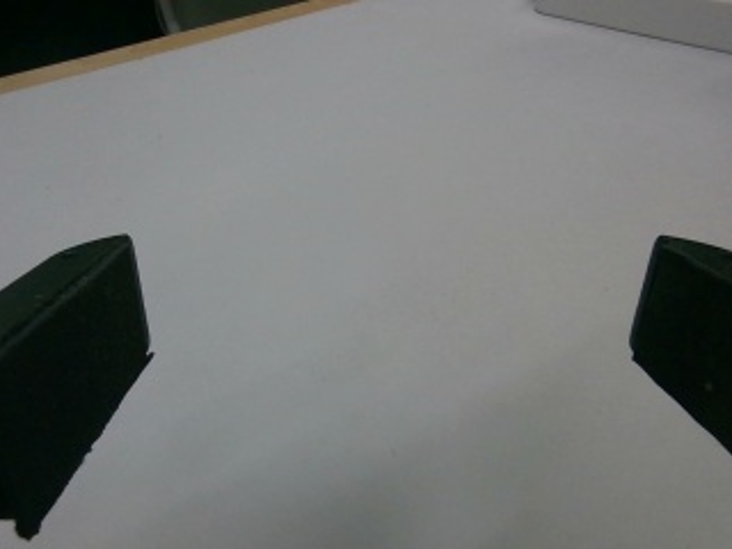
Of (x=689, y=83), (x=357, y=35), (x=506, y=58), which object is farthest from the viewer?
(x=357, y=35)

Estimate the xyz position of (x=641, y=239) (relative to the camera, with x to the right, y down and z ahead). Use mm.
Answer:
(127, -16, 232)

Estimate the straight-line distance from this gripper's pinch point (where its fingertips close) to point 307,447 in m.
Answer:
0.091

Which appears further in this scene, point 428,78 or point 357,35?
point 357,35

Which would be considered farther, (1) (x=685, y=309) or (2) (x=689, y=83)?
(2) (x=689, y=83)

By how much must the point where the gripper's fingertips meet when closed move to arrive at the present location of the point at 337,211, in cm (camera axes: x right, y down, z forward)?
(-1.7, -2.9, 15.4)

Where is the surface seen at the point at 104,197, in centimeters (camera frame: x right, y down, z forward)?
(-15.4, -4.5, 28.6)

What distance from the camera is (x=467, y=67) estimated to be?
37.5 centimetres

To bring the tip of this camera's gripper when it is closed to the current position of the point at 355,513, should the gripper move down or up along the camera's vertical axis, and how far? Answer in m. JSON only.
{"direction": "down", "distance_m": 0.078}

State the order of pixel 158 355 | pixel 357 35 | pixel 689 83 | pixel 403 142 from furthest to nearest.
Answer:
pixel 357 35
pixel 689 83
pixel 403 142
pixel 158 355

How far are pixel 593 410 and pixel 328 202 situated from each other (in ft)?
0.532

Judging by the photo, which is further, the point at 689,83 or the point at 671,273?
the point at 689,83

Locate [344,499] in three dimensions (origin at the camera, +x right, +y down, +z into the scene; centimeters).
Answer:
(-0.7, 7.1, 15.6)

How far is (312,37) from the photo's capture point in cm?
44.0

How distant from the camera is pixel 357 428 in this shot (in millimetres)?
173

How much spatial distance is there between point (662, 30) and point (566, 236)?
0.842ft

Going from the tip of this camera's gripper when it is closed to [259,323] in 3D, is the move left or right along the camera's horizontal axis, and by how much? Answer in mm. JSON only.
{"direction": "left", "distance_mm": 48}

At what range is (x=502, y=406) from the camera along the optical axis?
6.91 inches

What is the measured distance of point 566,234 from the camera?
0.238 m

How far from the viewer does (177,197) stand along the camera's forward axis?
0.922 ft

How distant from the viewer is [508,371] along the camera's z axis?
186mm

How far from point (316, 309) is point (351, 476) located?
7.5 centimetres

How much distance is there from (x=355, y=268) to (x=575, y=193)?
12.4cm

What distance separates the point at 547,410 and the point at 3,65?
1.907 meters

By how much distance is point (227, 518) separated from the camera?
0.153m

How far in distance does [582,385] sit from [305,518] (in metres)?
0.106

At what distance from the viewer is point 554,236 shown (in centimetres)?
23.7
